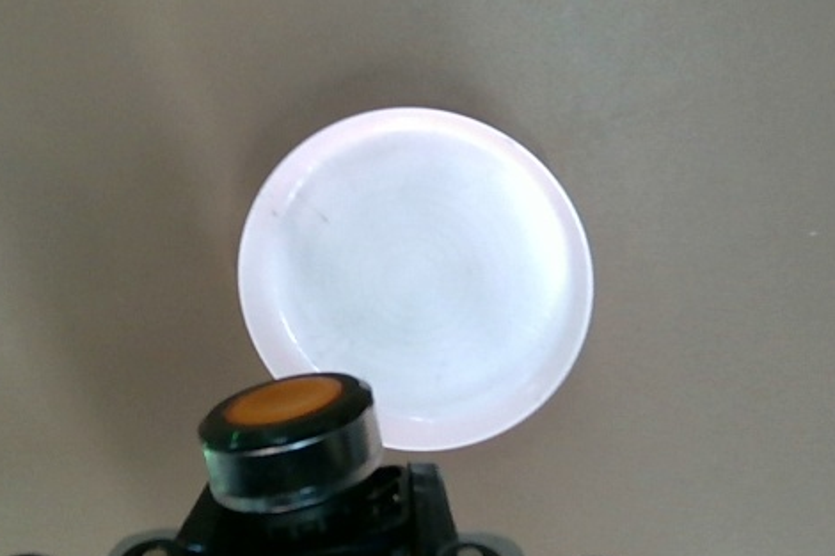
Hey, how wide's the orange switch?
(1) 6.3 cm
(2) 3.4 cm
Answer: 2
